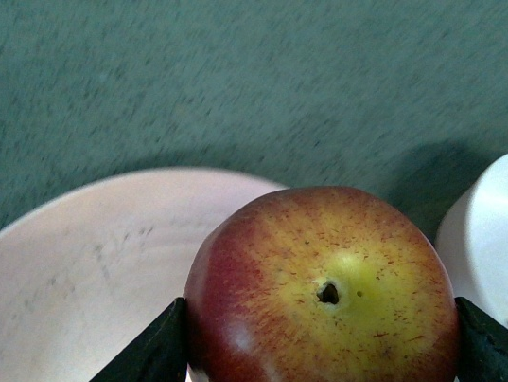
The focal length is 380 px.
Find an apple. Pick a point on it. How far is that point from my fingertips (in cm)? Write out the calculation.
Where the fingertips would meet: pixel (314, 312), depth ≈ 10.2 cm
Apple: pixel (323, 319), depth ≈ 8.2 cm
Ahead = object depth − fingertip depth = 8.2 − 10.2 = -2.0 cm
Right of the fingertips ≈ 0.0 cm
Down from the fingertips ≈ -0.2 cm
Distance = √(ahead² + right² + down²) = √((-2.0)² + 0.0² + (-0.2)²) = 2.0 cm
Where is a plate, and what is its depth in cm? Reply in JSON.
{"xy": [77, 277], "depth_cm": 17.4}
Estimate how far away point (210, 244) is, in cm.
9.7
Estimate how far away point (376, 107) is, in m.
0.248
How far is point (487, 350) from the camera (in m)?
0.082
